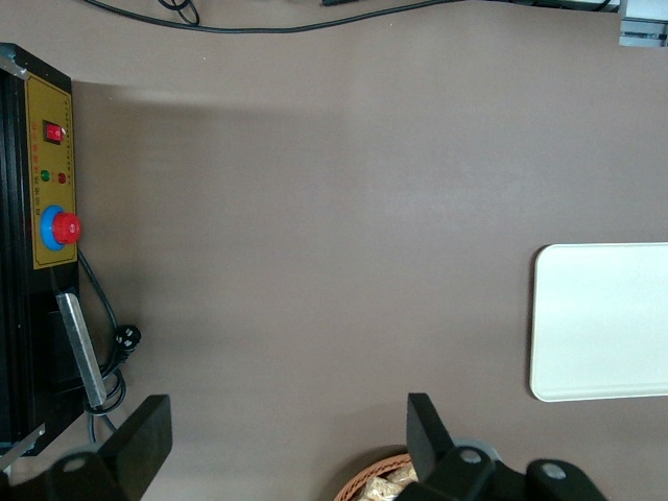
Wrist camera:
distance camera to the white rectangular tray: 66 centimetres.
